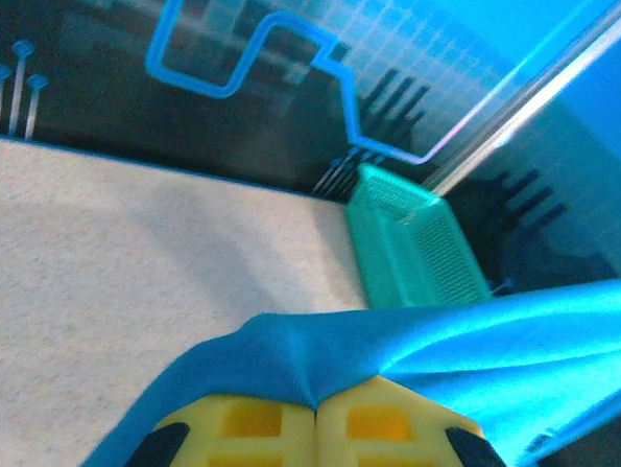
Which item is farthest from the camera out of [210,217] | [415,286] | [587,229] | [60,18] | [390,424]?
[415,286]

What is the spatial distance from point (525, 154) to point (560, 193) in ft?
0.359

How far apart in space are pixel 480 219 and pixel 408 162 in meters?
0.199

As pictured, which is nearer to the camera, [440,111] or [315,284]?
[315,284]

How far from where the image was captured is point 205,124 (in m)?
0.633

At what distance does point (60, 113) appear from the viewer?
54.1cm

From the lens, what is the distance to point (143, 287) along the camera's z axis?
505 mm

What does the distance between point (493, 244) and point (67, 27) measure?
809mm

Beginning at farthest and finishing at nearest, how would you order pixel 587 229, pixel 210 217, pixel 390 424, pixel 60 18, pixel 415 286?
pixel 415 286, pixel 587 229, pixel 210 217, pixel 60 18, pixel 390 424

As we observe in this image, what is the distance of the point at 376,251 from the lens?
0.725 m

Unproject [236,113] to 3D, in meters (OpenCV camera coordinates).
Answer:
(-0.116, -0.188, 0.636)

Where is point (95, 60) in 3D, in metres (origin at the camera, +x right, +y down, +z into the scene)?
(-0.268, -0.216, 0.501)

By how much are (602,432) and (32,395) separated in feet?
2.670

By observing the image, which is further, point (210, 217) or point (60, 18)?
point (210, 217)

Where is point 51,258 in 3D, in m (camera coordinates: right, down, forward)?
(-0.298, 0.029, 0.463)

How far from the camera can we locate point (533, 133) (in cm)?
79.9

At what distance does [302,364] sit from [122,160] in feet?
2.096

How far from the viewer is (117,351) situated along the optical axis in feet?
1.452

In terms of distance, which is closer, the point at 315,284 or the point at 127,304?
the point at 127,304

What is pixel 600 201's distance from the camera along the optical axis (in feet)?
2.286

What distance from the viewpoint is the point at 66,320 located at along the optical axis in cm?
43.2

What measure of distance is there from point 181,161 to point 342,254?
0.336 m

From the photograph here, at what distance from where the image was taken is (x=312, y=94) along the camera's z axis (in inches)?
25.72
